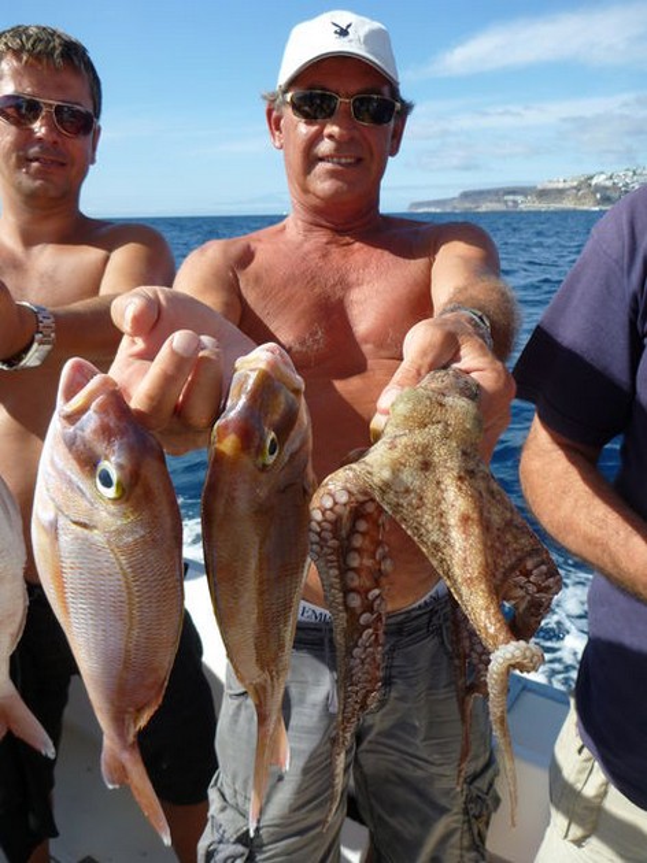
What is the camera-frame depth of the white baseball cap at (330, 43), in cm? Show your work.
Edge pixels: (279, 67), (396, 63)
True size parallel to the image plane ≈ 15.2 cm
Size in pixels = sqrt((396 - 279)^2 + (67 - 63)^2) = 117 px
Focal length ≈ 700 px
Distance from the camera = focal length * true size / size in pixels = 700 * 15.2 / 117 = 90.9 cm
